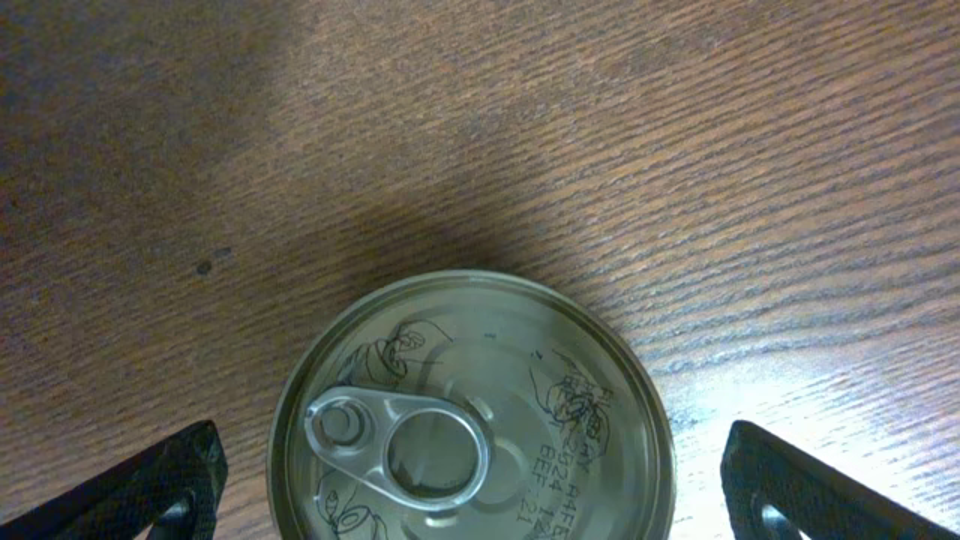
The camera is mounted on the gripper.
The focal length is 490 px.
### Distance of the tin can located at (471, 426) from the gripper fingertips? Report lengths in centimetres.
0.5

